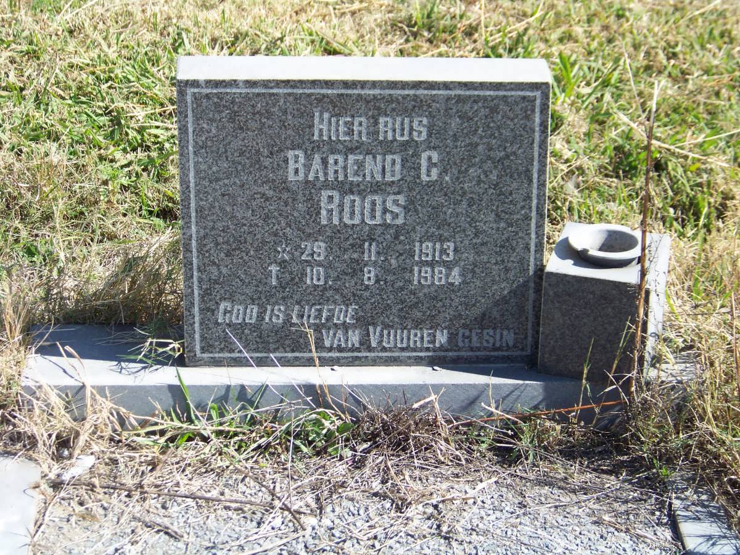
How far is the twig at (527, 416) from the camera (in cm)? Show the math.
Edges: (453, 422), (618, 407)
Real size ≈ 23.1 cm
Size in the image = √((618 − 453)² + (422 − 407)²) = 166 px
Focal length ≈ 2260 px
Distance from the camera = focal length × real size ÷ size in the image = 2260 × 23.1 ÷ 166 = 314.5 cm
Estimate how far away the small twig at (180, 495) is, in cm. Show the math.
Edges: (48, 481), (311, 513)
Real size ≈ 35.3 cm
Size in the image = √((311 − 48)² + (513 − 481)²) = 265 px
Distance from the camera = focal length × real size ÷ size in the image = 2260 × 35.3 ÷ 265 = 301.0 cm
